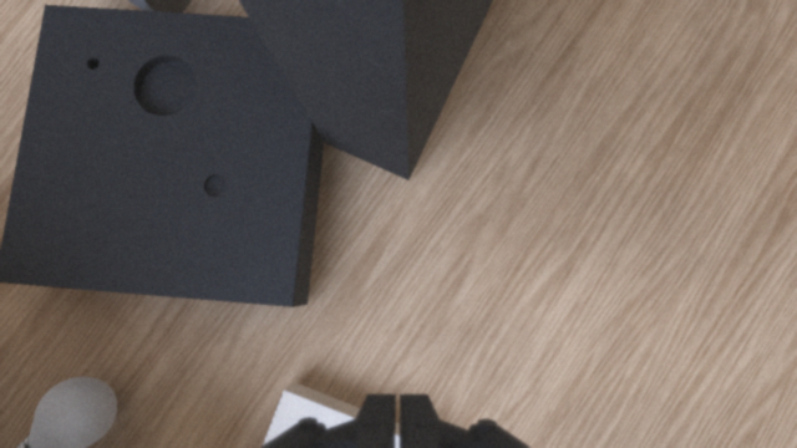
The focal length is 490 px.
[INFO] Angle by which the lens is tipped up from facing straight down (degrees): 7 deg
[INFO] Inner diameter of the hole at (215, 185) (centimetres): 1 cm
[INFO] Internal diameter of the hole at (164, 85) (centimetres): 3 cm
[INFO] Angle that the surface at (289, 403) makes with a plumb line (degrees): 90 deg
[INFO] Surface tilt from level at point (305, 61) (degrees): 90 deg
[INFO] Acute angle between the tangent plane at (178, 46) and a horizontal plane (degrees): 0 deg
